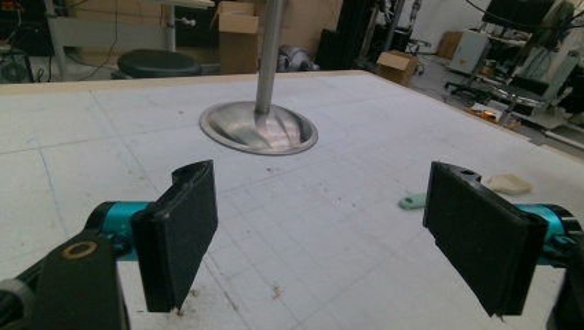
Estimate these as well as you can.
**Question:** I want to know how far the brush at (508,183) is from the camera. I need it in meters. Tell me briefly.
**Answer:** Depth: 0.36 meters.

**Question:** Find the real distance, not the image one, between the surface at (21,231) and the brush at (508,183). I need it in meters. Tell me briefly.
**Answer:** My estimate is 0.47 meters.

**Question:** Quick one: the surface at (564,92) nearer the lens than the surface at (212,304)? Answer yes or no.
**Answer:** no

